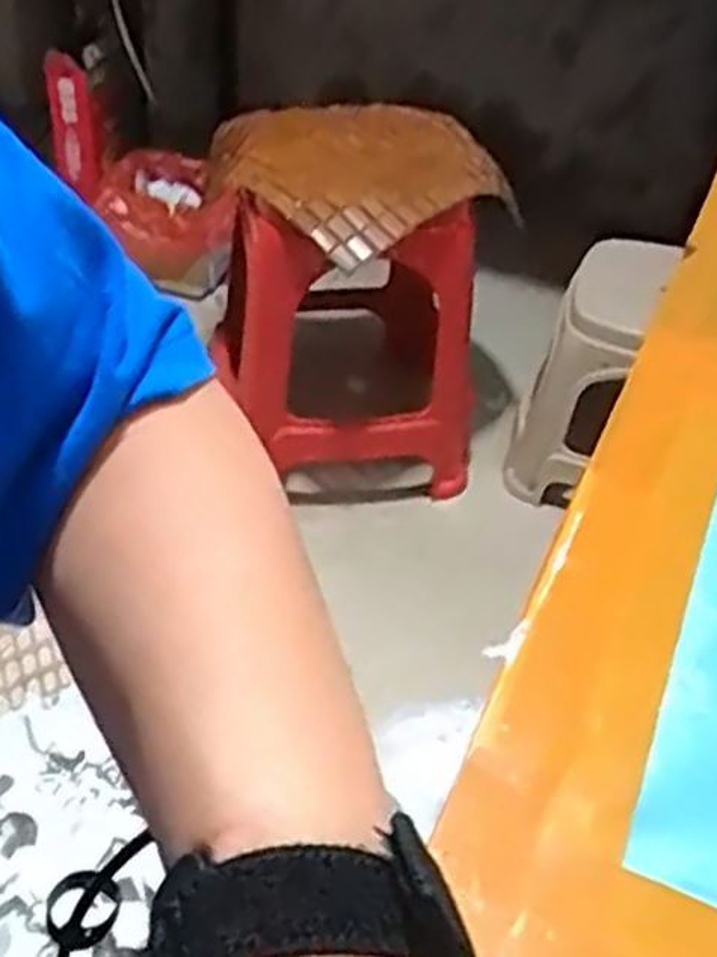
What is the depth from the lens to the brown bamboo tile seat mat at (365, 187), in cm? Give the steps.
Edges: (211, 187), (504, 173)
Physical size parallel to the image plane: about 35.6 cm
Apparent size = sqrt((504 - 211)^2 + (187 - 173)^2) = 293 px
Focal length: about 1060 px
Depth = focal length * physical size / apparent size = 1060 * 35.6 / 293 = 128.8 cm
